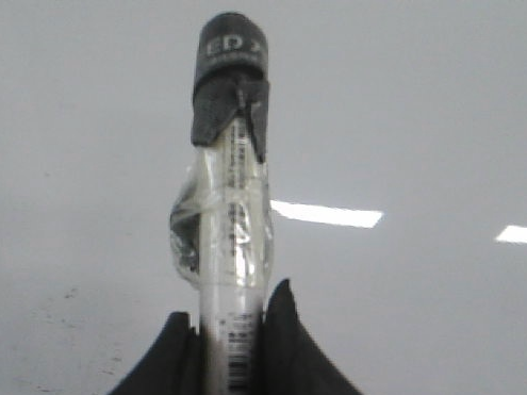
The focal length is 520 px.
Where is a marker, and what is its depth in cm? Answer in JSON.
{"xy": [232, 235], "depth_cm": 11.6}
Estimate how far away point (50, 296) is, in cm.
26.9
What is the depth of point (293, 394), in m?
0.088
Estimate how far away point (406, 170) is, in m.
0.291
